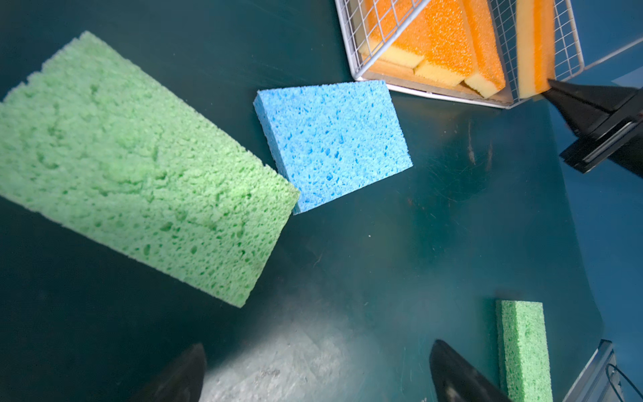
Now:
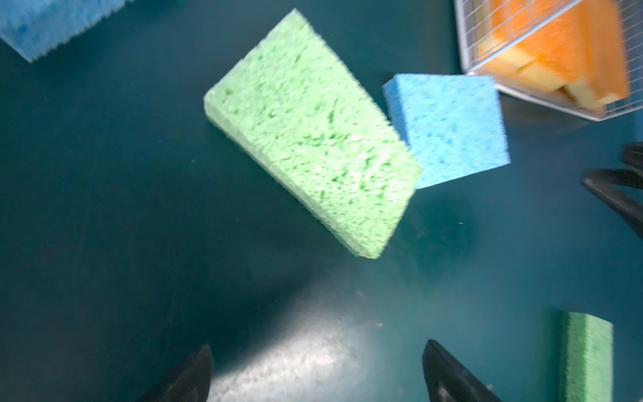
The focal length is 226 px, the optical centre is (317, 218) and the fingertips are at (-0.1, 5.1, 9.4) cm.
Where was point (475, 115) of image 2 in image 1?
[366, 122]
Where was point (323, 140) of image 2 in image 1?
[144, 183]
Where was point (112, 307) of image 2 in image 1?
out of view
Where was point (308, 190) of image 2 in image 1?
[123, 248]
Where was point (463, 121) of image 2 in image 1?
[351, 130]
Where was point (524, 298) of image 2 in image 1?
[453, 297]
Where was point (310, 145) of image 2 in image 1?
[121, 193]
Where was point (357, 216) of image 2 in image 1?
[206, 264]
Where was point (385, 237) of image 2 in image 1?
[250, 280]
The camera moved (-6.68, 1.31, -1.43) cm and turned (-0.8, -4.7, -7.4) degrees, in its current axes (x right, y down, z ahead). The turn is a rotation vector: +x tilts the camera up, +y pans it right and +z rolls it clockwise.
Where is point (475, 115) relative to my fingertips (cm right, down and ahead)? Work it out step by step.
Match in image 1: (366, 122)
Lens distortion: small
Corrected for the turn = (366, 122) rotated by (0.8, 4.7, 7.4) degrees = (399, 124)
Shift in x = 399 - 475 = -76 px
Pixels from centre = 399 - 317 = 82 px
Depth = (focal length * move right - pixels from centre * move ahead) / shift = (226 * (-6.68) - 82 * (-1.43)) / (-76) = (-1509.68 - (-117.26)) / (-76) = -1392.42 / (-76) = 18.3 cm
Right of the camera: about 12.8 cm
Down from the camera: about -7.8 cm
From the fingertips = (right, down, depth) - fingertips = (12.8, -7.8, 18.3) - (-0.1, 5.1, 9.4) = (12.9, -12.9, 8.9) cm
Between the fingers? no
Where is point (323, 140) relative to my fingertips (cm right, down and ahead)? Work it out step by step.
Match in image 1: (144, 183)
Lens distortion: small
Corrected for the turn = (144, 183) rotated by (0.8, 4.7, 7.4) degrees = (177, 162)
Shift in x = 177 - 323 = -146 px
Pixels from centre = 177 - 317 = -140 px
Depth = (focal length * move right - pixels from centre * move ahead) / shift = (226 * (-6.68) - (-140) * (-1.43)) / (-146) = (-1509.68 - 200.2) / (-146) = -1709.88 / (-146) = 11.7 cm
Right of the camera: about 0.3 cm
Down from the camera: about -3.8 cm
From the fingertips = (right, down, depth) - fingertips = (0.3, -3.8, 11.7) - (-0.1, 5.1, 9.4) = (0.4, -8.9, 2.3) cm
Between the fingers? no
